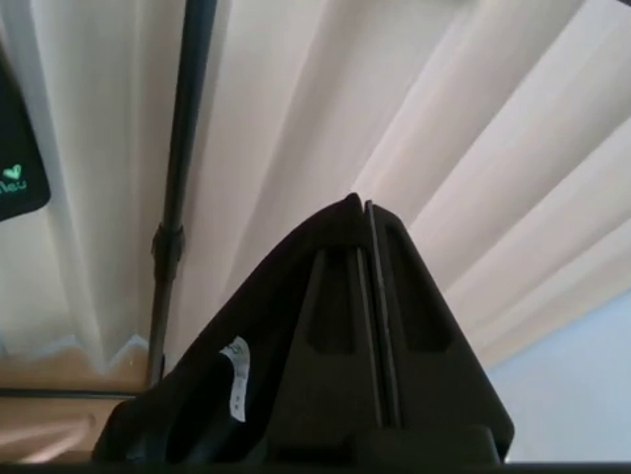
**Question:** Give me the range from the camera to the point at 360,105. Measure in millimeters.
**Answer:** The camera is 607 mm from the point at 360,105.

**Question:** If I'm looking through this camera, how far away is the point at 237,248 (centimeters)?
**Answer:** 92.8 cm, roughly.

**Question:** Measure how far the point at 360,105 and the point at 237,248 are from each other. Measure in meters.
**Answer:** Estimated: 0.449 m.

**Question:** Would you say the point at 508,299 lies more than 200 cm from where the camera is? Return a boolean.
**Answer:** false

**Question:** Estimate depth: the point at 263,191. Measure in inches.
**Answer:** The point at 263,191 sits about 31.1 in away.

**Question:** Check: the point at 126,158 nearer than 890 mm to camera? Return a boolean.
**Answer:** true

